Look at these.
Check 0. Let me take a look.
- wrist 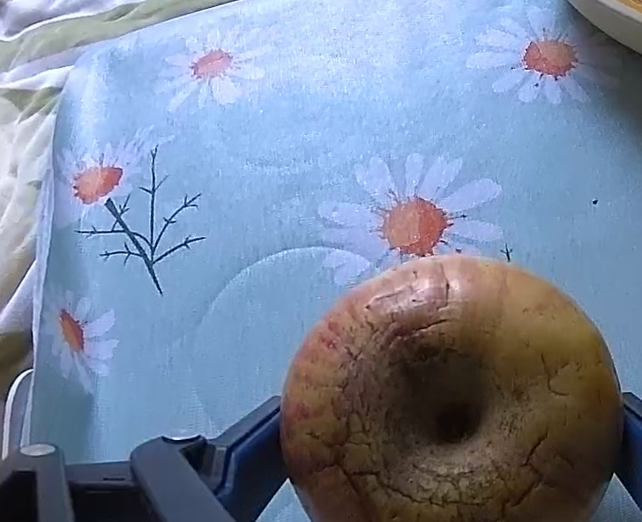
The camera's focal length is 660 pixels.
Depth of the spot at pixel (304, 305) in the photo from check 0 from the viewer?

20.5 centimeters

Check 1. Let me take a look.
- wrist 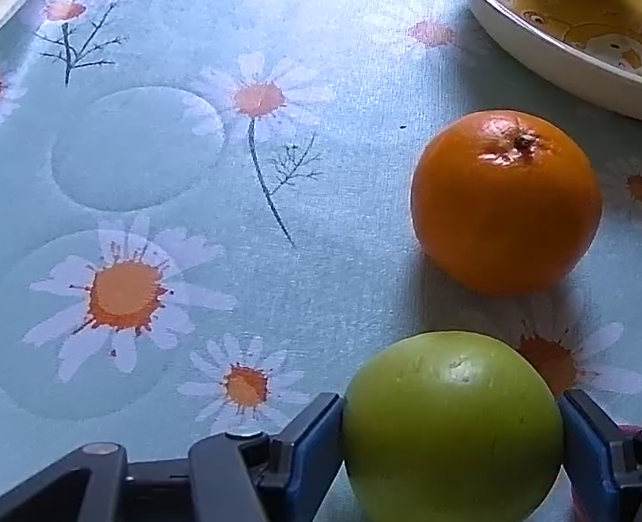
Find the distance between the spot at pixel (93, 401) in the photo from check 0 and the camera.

20.0 centimeters

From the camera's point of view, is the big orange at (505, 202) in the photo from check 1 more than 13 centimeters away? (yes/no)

yes

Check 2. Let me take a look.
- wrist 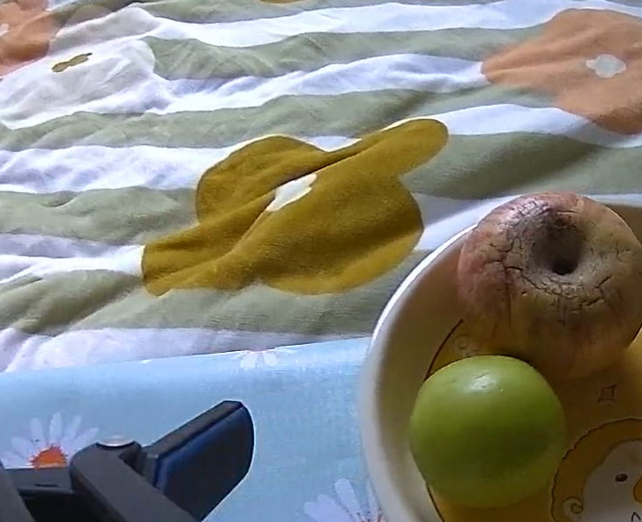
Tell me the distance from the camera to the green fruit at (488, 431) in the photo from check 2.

19.3 centimeters

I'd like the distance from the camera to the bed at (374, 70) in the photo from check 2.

75.1 centimeters

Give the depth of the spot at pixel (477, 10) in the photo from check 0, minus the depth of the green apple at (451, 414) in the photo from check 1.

14.3 centimeters

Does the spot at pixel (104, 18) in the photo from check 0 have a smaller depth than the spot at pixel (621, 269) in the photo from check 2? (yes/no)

no

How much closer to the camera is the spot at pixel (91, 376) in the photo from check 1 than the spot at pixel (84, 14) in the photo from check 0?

52.4 centimeters

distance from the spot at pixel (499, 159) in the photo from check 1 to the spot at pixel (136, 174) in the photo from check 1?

13.2 centimeters

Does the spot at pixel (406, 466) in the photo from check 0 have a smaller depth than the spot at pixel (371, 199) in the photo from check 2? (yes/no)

yes

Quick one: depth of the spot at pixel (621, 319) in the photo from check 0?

17.7 centimeters

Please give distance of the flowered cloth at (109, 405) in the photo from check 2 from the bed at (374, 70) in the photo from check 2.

57.2 centimeters

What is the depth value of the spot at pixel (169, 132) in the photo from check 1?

25.0 centimeters

